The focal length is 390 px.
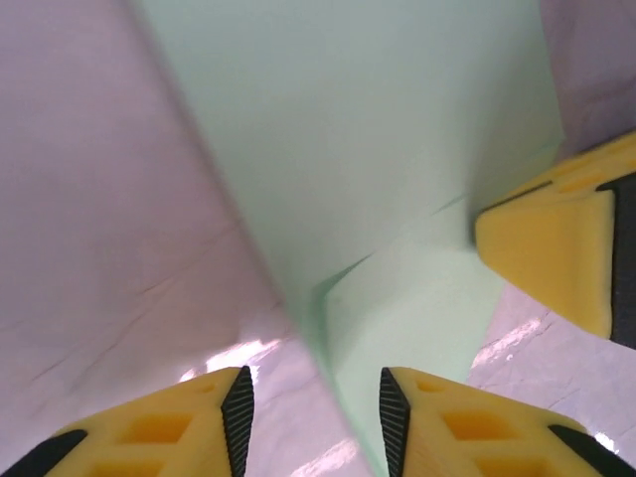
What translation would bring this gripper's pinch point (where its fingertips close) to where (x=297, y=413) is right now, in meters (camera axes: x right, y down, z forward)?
(-0.005, 0.018, 0.026)

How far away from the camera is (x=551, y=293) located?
0.312 ft

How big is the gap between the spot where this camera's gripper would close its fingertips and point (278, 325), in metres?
0.02

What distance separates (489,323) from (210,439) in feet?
0.34

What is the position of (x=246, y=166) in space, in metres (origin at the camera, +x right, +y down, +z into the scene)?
(-0.016, -0.018, 0.097)

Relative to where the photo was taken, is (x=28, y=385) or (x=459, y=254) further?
(x=459, y=254)

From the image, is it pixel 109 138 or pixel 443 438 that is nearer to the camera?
pixel 443 438

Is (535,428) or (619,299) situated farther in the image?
(619,299)

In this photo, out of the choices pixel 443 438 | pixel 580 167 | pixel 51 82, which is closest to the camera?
pixel 443 438

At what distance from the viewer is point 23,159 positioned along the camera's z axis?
0.274ft

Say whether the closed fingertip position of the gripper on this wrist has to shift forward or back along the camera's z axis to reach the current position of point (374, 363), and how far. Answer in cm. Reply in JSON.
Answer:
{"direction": "forward", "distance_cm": 2.9}

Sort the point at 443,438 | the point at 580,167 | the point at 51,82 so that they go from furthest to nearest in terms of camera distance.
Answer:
the point at 580,167
the point at 51,82
the point at 443,438

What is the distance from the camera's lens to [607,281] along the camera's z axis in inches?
3.29

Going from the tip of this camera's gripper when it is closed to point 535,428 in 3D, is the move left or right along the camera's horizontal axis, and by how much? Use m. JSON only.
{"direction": "right", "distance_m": 0.035}

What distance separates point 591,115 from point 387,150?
0.07 m

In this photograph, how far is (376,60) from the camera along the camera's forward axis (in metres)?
0.10

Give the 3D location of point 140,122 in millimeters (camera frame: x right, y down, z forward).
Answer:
(-39, -27, 88)

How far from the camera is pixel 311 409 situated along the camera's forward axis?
4.70 inches

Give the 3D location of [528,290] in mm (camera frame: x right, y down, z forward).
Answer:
(57, 13, 101)

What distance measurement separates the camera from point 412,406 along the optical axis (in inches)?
2.73

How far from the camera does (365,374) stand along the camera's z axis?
0.399 feet

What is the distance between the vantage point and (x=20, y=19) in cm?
7.8

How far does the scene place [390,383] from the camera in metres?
0.08

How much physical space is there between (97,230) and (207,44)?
50mm

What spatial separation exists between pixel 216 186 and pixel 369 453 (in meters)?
0.10

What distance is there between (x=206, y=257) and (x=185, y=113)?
35 mm

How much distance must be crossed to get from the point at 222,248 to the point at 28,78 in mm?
55
